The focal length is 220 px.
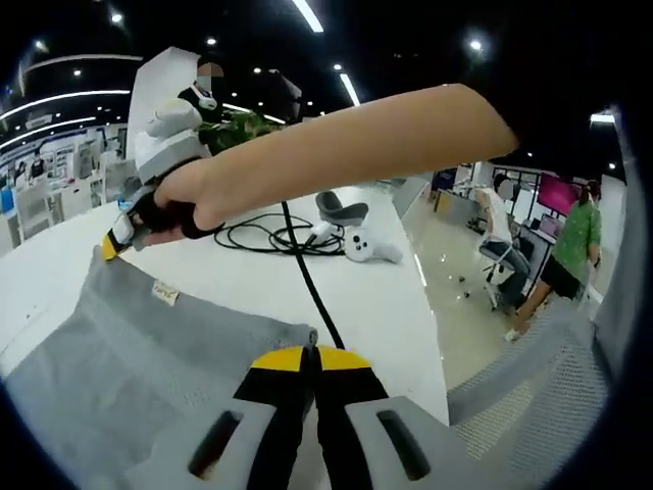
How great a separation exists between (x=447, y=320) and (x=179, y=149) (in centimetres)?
200.0

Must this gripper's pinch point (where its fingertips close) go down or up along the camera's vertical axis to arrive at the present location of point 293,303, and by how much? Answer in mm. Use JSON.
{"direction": "down", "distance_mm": 30}

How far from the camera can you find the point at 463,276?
7.457 feet

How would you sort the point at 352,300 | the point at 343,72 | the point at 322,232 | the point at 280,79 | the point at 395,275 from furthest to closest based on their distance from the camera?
1. the point at 343,72
2. the point at 280,79
3. the point at 322,232
4. the point at 395,275
5. the point at 352,300

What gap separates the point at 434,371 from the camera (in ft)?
0.69

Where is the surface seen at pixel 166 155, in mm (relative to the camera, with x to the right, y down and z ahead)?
(-130, -79, 139)

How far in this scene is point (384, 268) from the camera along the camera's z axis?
0.44 meters

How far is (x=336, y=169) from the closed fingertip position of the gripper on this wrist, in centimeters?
10.1

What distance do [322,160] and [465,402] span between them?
0.923 feet

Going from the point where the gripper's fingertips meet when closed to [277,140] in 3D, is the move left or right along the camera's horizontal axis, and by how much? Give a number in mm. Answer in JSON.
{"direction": "left", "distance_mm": 25}

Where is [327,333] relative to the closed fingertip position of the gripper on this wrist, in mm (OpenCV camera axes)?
(13, 58, 137)

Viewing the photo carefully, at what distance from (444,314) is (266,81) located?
4.99 meters

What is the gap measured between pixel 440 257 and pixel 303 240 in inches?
110.71

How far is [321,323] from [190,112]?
287 mm

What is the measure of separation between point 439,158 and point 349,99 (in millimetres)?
5401

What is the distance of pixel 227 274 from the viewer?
0.34 metres

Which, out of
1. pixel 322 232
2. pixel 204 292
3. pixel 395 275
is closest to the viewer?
pixel 204 292

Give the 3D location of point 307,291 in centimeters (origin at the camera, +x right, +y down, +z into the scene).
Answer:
(-1.7, 6.8, 33.8)

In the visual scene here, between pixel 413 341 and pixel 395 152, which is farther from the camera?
pixel 413 341

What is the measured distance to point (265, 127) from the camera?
524 millimetres

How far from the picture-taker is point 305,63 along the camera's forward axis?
2933 mm

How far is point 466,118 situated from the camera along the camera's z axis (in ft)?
0.32

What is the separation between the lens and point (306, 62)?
2896 mm

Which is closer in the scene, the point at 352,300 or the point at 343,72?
the point at 352,300

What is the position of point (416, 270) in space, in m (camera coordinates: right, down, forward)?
(0.226, 0.050, 0.460)

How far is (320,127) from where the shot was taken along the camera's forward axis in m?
0.12

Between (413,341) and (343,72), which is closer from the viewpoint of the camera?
(413,341)
